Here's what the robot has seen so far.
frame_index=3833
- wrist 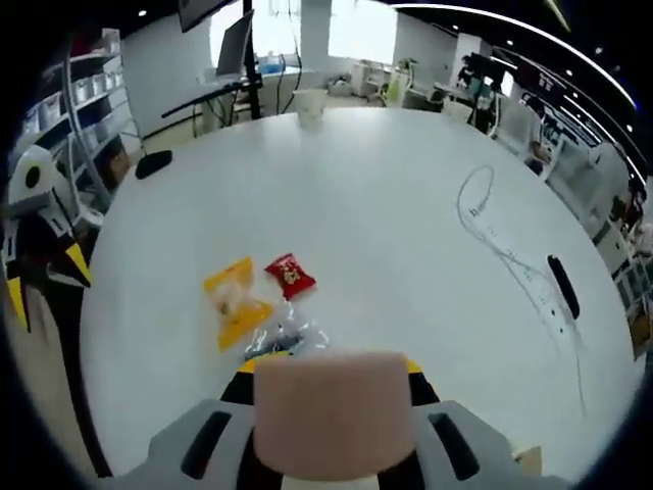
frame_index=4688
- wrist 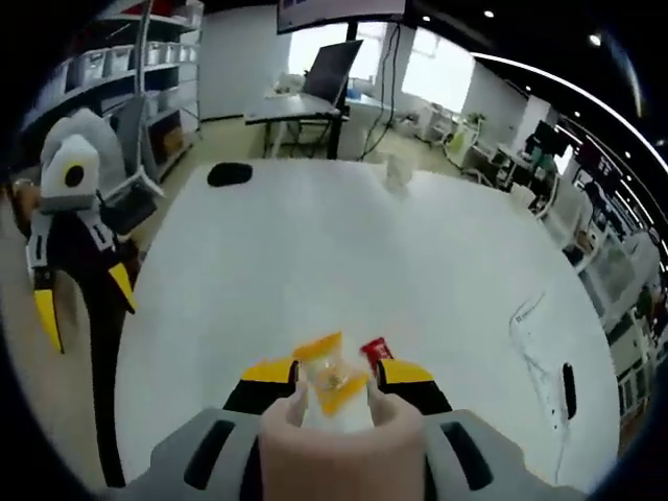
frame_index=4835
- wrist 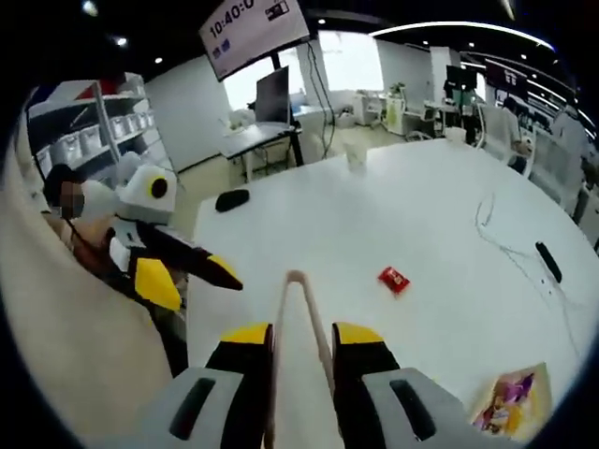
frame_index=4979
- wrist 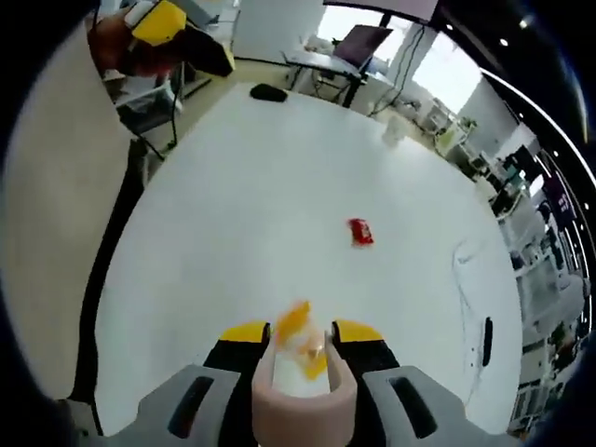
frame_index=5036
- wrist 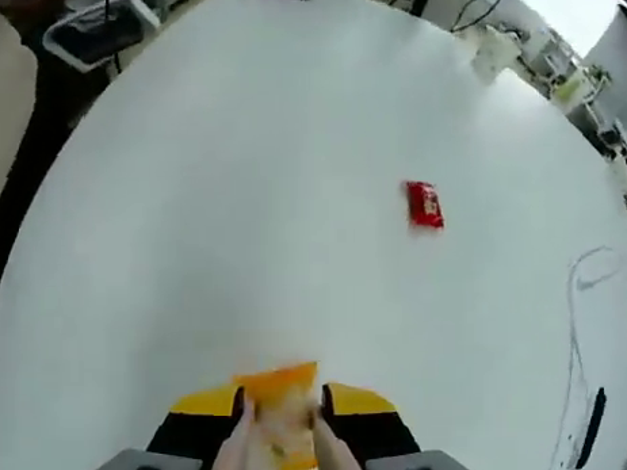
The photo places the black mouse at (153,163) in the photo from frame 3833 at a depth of 31.6 centimetres.
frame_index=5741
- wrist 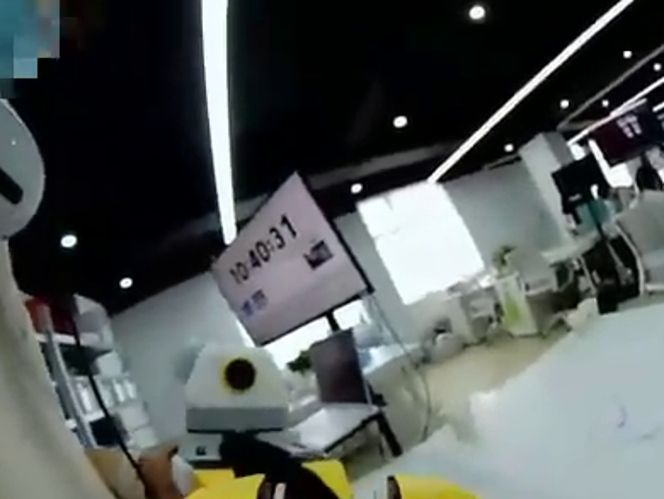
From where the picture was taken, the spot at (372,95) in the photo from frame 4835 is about 347.3 centimetres away.
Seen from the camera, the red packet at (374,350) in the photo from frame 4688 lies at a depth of 21.5 centimetres.
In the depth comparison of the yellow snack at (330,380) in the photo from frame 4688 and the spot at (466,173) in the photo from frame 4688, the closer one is the yellow snack at (330,380) in the photo from frame 4688.
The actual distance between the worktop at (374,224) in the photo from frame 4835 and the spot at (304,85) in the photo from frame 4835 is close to 475.9 centimetres.
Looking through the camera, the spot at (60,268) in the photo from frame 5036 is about 14.4 centimetres away.
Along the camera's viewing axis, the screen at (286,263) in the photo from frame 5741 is 100.9 centimetres out.
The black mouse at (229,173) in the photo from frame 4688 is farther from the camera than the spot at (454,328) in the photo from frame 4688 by 13.5 centimetres.
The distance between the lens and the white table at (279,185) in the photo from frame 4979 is 28.3 centimetres.
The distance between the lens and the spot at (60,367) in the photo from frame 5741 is 161.5 centimetres.
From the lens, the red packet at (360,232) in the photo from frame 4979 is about 26.4 centimetres away.
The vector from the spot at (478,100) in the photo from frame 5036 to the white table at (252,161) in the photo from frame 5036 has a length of 33.9 centimetres.
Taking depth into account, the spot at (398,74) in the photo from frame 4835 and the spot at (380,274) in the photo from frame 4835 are 605.7 centimetres apart.
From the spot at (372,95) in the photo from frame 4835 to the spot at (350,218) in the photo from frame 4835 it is 454.6 centimetres.
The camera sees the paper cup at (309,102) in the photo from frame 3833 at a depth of 37.7 centimetres.
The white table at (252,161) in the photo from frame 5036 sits 20.7 centimetres from the camera.
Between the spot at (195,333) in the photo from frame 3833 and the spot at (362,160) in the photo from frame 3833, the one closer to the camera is the spot at (195,333) in the photo from frame 3833.
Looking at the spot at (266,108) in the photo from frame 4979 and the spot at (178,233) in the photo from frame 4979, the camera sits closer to the spot at (178,233) in the photo from frame 4979.
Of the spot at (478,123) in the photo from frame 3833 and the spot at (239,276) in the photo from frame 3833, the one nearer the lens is the spot at (239,276) in the photo from frame 3833.
